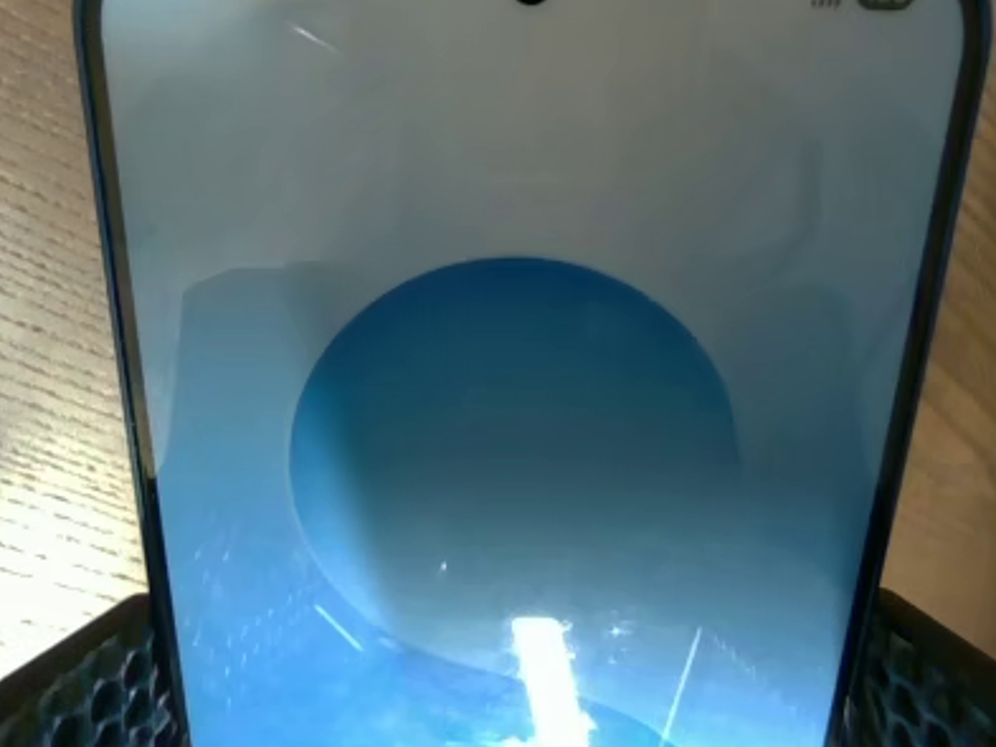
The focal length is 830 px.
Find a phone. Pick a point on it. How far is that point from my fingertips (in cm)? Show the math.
Where the fingertips would meet: pixel (485, 643), depth ≈ 9.5 cm
Phone: pixel (528, 160), depth ≈ 7.1 cm
Forward = object depth - fingertip depth = 7.1 - 9.5 = -2.4 cm
Right of the fingertips ≈ 0.4 cm
Down from the fingertips ≈ -5.0 cm
Distance = sqrt(forward^2 + right^2 + down^2) = sqrt((-2.4)^2 + 0.4^2 + (-5.0)^2) = 5.6 cm
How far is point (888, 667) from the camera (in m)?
0.076
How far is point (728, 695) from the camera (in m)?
0.089
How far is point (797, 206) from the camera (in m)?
0.072
